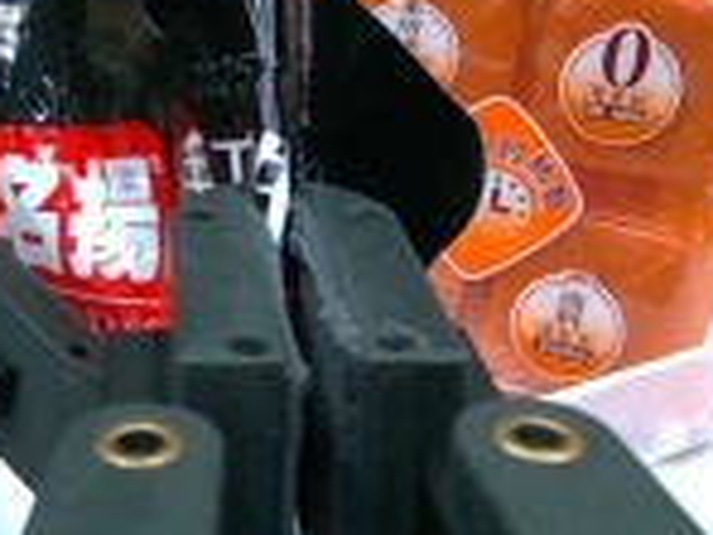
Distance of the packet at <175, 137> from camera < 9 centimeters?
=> No
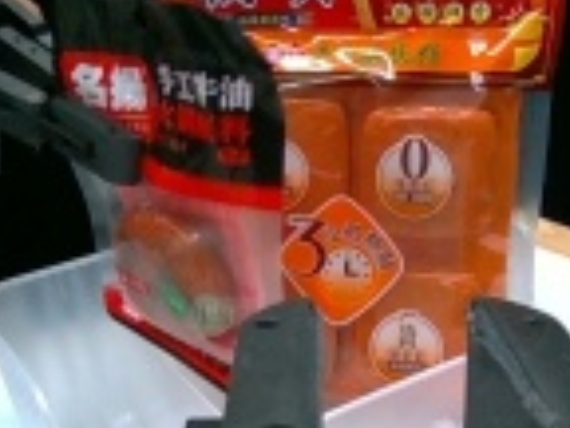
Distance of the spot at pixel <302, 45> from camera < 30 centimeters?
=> No
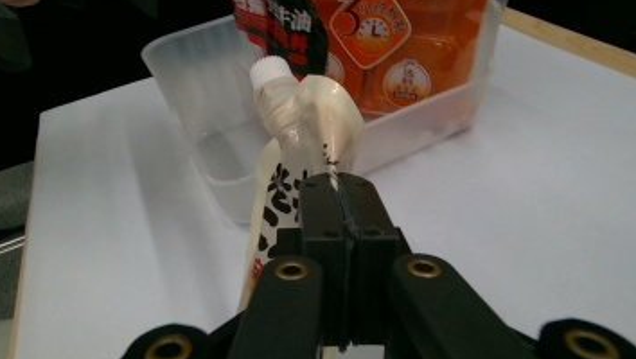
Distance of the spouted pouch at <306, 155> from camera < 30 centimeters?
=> Yes
